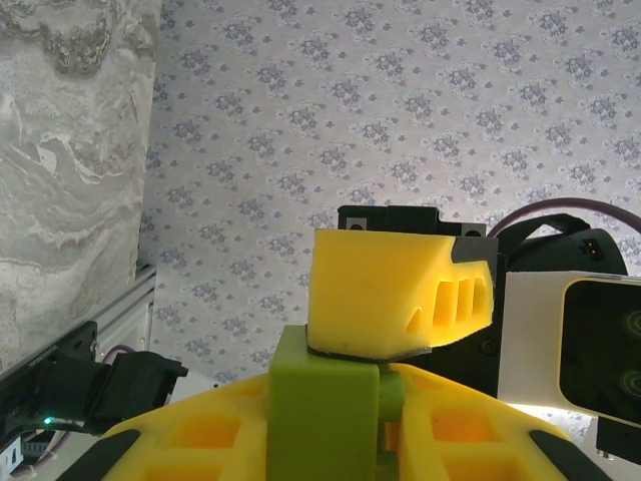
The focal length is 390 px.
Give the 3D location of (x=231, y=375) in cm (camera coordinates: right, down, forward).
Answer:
(-18.8, 26.9, 78.6)

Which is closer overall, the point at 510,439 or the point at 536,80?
the point at 510,439

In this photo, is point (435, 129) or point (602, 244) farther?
point (435, 129)

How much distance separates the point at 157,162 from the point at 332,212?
12.69 inches

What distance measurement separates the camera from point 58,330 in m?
0.452

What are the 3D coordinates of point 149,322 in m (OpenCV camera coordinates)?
(-0.336, 0.155, 0.747)

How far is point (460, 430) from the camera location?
0.227ft

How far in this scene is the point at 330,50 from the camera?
2.171 feet

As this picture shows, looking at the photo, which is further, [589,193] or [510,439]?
[589,193]

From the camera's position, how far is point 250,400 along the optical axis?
7.2 centimetres

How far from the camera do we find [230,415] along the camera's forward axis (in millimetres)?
69

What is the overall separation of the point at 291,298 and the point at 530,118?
542 millimetres

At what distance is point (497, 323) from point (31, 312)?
0.444 metres

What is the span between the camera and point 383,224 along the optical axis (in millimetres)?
154

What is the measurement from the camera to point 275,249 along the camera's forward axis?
734 mm

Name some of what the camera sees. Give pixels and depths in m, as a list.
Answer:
- lime-green brick [322, 401]: 0.067 m

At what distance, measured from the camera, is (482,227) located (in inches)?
5.81
